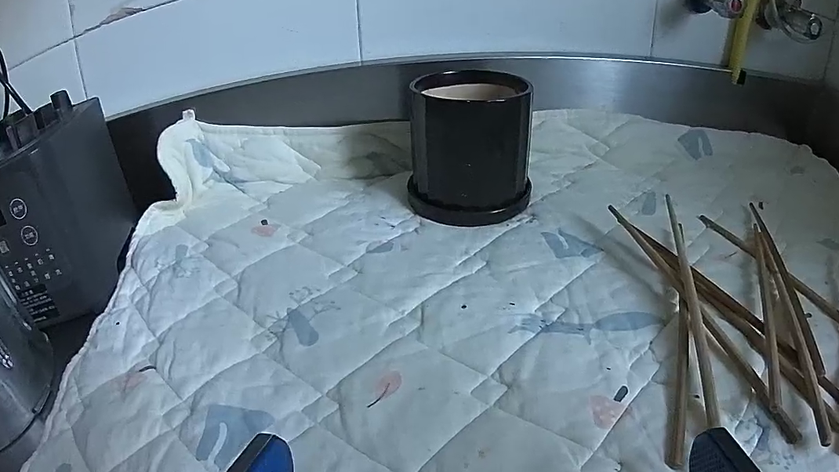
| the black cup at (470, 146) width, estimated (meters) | 0.10 |
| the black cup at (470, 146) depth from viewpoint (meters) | 0.37 |
